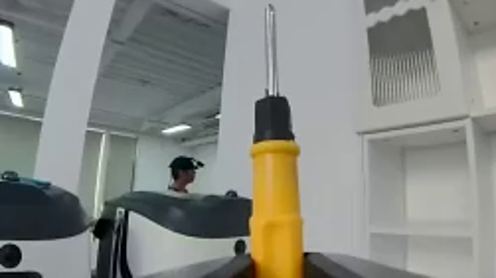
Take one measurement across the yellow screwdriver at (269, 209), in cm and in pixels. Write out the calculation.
Actual size: about 1.8 cm
Opposite edges: (251, 210), (298, 209)
Size in the image = sqrt((298 - 251)^2 + (210 - 209)^2) = 47 px
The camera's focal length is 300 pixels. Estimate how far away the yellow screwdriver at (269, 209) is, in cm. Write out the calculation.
Depth = focal length * actual size / size in the image = 300 * 1.8 / 47 = 11.5 cm
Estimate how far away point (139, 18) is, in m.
2.171
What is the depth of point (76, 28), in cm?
128.6
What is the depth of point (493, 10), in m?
0.674
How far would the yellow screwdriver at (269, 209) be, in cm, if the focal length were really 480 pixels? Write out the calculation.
Depth = focal length * actual size / size in the image = 480 * 1.8 / 47 = 18.4 cm
